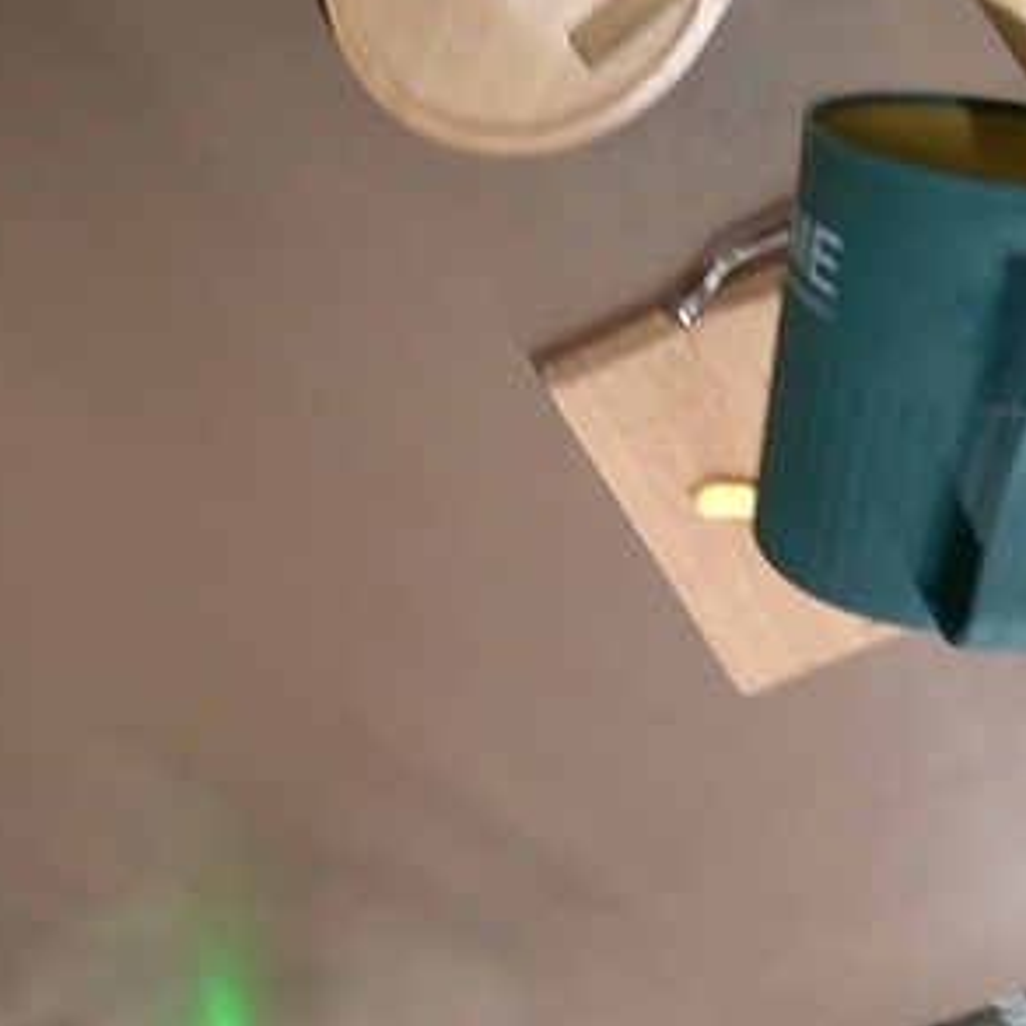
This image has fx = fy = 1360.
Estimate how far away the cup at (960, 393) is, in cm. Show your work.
Physical size ≈ 10.5 cm
Opposite edges: (929, 629), (999, 102)
Apparent size = √((999 − 929)² + (629 − 102)²) = 532 px
Depth = focal length × physical size ÷ apparent size = 1360 × 10.5 ÷ 532 = 26.8 cm
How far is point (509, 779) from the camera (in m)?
0.908
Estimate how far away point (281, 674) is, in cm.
73.8
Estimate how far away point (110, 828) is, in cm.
82.8
